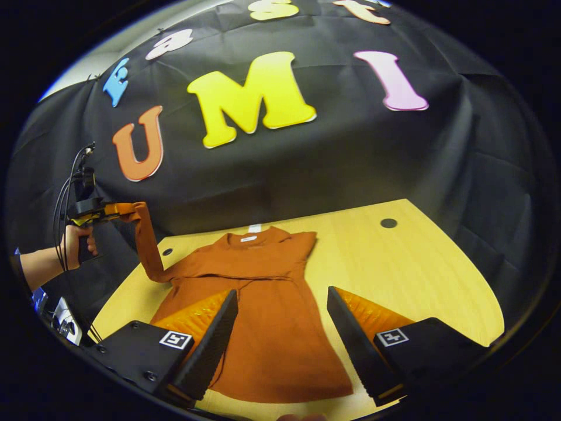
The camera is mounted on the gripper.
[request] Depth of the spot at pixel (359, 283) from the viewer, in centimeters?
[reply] Approx. 35.1 centimeters.
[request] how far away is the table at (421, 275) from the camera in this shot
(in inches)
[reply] Approx. 11.9 inches.
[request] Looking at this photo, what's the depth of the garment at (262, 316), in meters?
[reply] Approx. 0.323 meters.
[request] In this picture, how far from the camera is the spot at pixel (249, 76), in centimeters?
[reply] Approx. 42.1 centimeters.
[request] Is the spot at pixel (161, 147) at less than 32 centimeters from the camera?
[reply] No.
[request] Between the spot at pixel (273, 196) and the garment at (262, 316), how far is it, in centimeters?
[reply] Approx. 43.0 centimeters.
